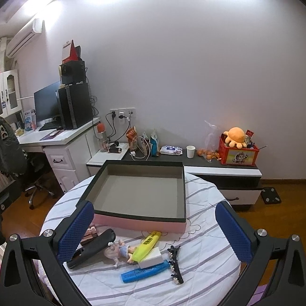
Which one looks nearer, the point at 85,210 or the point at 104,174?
the point at 85,210

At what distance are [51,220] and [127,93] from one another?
44.52 inches

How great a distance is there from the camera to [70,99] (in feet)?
3.10

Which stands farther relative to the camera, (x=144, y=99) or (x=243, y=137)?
(x=144, y=99)

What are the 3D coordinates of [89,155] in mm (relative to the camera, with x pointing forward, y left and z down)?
(1197, 559, 21)

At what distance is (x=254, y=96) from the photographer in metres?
0.97

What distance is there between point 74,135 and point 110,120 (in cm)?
42.7

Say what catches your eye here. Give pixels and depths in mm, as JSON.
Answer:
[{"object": "empty pink box", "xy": [142, 222], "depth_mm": 301}, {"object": "black remote", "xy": [92, 248], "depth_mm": 238}, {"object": "white striped cloth", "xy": [208, 235], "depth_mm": 287}, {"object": "black hair clip", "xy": [175, 265], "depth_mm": 226}, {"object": "red toy box", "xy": [238, 155], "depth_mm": 1014}, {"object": "white eraser", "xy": [151, 259], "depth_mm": 226}]

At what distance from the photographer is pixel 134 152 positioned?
1.30 metres

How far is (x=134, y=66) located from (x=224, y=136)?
0.96m

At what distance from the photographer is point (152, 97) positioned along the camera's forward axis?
1171mm

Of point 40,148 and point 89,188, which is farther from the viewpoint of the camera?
point 40,148

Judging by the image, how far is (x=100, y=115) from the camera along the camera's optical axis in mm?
1335

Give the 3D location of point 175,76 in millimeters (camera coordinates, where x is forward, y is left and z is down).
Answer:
(1053, -178, -625)

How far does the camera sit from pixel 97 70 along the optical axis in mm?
1120

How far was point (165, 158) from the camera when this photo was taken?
1.20 metres

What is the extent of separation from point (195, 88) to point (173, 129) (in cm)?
41.0

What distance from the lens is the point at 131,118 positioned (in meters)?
1.29
